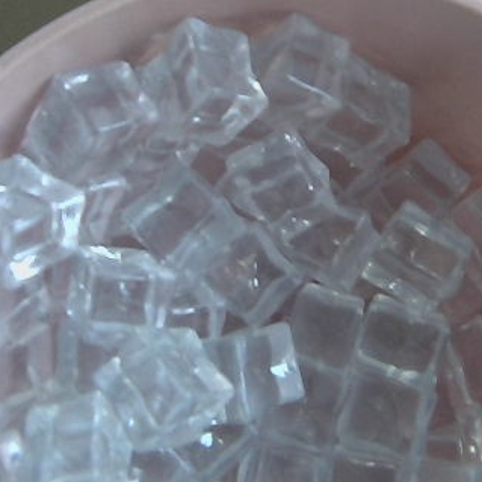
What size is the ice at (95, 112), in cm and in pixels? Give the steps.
True size ≈ 3.3 cm
Endpoints: (55, 174), (128, 63)
Apparent size = √((128 − 55)² + (174 − 63)²) = 133 px
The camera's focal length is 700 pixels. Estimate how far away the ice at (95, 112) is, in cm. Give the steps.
Distance from the camera = focal length × true size / apparent size = 700 × 3.3 / 133 = 17.4 cm
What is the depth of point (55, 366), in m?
0.181
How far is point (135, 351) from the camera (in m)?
0.181
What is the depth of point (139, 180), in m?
0.186
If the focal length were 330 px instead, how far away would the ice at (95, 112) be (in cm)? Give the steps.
Distance from the camera = focal length × true size / apparent size = 330 × 3.3 / 133 = 8.2 cm
